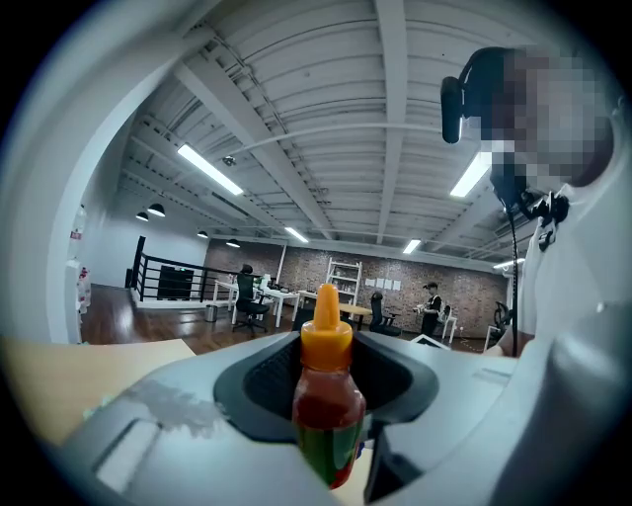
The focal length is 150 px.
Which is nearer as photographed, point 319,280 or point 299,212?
point 299,212

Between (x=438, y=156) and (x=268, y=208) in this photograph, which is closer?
(x=438, y=156)

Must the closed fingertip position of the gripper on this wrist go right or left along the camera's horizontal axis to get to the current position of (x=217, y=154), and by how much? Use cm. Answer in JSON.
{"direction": "left", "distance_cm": 179.7}

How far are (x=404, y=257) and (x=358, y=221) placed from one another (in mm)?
2101

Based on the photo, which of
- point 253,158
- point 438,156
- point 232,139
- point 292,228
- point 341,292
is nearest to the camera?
point 438,156

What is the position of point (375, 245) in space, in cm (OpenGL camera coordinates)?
(179.2, 32.3, -459.4)

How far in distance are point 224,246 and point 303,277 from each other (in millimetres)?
3514

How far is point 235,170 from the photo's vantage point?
8.163 ft

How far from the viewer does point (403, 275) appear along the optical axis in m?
4.51

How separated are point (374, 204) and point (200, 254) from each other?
6.31 meters

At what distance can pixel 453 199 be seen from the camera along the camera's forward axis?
6.792ft

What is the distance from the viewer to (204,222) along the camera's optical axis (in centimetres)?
496.5

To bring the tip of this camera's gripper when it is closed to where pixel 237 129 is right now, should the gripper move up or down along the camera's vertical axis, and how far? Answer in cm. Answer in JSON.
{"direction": "up", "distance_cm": 145.7}

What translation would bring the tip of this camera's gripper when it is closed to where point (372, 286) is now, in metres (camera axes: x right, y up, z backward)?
(1.727, -0.941, -4.562)

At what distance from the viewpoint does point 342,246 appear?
515.2cm

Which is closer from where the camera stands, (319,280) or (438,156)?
(438,156)

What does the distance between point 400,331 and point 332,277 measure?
2.71 m

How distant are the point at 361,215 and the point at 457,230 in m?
2.25

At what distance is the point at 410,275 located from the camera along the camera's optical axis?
4.46 metres

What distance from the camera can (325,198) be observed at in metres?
3.16

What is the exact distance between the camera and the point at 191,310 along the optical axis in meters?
2.52

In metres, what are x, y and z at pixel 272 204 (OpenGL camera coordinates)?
(-1.275, 1.387, -3.786)

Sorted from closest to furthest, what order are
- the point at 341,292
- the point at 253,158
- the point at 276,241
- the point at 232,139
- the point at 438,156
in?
1. the point at 438,156
2. the point at 232,139
3. the point at 253,158
4. the point at 341,292
5. the point at 276,241

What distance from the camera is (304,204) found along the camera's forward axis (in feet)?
9.39

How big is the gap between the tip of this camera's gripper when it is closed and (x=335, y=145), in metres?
2.26

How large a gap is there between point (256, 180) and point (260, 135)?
1.46 meters

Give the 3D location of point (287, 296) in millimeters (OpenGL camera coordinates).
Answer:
(-744, -971, -3393)
